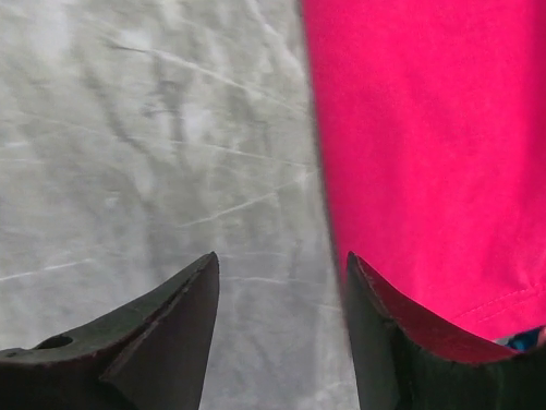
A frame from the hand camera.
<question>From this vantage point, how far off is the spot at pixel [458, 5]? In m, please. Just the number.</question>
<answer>0.142</answer>
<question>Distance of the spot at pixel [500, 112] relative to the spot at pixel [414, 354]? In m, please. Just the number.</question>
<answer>0.132</answer>
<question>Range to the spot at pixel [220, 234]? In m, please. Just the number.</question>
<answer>0.159</answer>
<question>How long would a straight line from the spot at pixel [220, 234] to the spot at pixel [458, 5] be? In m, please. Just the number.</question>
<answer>0.115</answer>
